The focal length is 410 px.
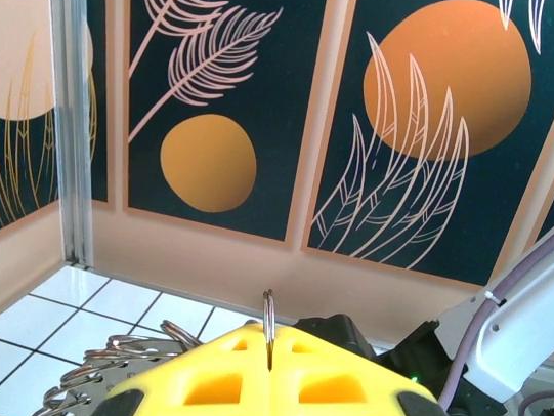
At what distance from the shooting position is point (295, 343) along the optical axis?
82 millimetres

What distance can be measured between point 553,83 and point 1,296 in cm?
88.6

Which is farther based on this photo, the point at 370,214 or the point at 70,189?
the point at 70,189

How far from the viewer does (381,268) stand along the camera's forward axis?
718 millimetres

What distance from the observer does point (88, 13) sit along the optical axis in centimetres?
64.3

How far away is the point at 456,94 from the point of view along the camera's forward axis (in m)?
0.595

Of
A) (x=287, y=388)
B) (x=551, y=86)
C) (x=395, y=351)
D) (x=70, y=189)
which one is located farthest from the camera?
(x=70, y=189)

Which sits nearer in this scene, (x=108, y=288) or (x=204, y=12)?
(x=204, y=12)

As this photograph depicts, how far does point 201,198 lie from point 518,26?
1.802 feet

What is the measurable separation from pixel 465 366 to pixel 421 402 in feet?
0.949

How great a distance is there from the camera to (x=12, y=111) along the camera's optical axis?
590 millimetres

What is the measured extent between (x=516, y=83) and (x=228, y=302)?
1.966ft

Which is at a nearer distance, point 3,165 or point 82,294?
point 3,165

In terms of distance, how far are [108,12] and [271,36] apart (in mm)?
274

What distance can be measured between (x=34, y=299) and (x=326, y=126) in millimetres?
552

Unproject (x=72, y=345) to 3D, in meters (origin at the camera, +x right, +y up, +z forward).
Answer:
(-0.296, -0.199, 0.575)

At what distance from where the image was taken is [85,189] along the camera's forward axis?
75.9 cm

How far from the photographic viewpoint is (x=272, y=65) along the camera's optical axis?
24.63 inches

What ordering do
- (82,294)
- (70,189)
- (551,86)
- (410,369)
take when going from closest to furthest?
(410,369) < (551,86) < (82,294) < (70,189)

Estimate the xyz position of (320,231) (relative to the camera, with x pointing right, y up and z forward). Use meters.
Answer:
(0.075, -0.040, 0.717)

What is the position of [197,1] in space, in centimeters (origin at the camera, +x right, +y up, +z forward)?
(-12.3, 31.7, 60.9)

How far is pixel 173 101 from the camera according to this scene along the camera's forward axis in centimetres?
67.6

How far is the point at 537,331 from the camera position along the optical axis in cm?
30.2
